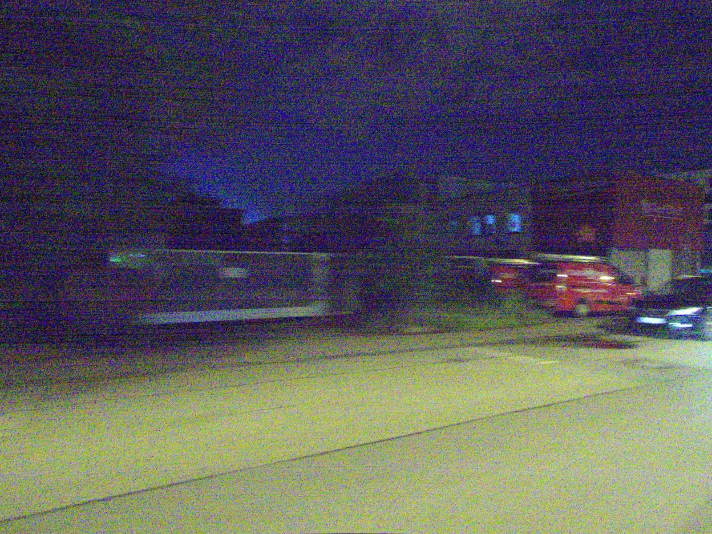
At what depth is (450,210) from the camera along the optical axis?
36275mm

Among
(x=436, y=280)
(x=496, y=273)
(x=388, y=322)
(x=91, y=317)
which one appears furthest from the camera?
(x=496, y=273)

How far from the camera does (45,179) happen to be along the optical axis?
711cm

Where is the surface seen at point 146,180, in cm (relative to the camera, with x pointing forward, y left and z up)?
(968, 462, 183)

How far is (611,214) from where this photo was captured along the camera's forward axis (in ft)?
81.2

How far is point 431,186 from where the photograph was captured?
40.9 m

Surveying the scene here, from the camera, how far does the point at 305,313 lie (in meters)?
12.7

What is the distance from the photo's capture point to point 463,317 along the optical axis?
37.9ft

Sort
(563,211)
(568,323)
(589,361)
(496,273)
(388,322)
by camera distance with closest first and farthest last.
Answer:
(589,361), (388,322), (568,323), (496,273), (563,211)

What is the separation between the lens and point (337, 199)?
5091 cm

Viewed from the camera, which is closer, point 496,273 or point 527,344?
point 527,344

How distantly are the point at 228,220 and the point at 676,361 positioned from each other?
28.9 meters

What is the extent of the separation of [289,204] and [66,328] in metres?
56.2

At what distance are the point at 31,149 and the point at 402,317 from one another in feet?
27.2

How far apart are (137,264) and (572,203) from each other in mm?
25474

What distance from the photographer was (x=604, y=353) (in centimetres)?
774

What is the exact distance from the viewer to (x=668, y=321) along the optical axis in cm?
1053

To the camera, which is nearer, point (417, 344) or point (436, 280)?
point (417, 344)

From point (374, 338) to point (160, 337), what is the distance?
4.30 meters

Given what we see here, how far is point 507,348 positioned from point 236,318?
288 inches

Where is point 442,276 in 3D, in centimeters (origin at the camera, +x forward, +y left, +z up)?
(1326, -262, -26)

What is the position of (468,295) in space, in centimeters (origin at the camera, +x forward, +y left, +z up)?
(1447, -373, -91)
